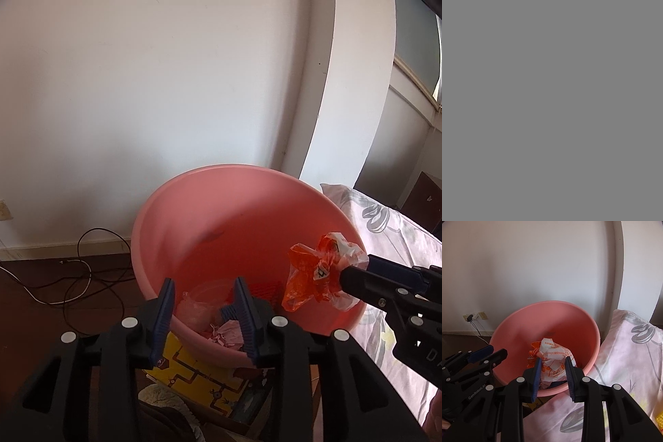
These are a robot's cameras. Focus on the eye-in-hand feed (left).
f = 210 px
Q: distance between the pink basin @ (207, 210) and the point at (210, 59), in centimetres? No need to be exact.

~40 centimetres

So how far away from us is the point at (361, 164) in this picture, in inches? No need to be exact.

The point at (361, 164) sits about 23 inches away.

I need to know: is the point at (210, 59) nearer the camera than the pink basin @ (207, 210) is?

No

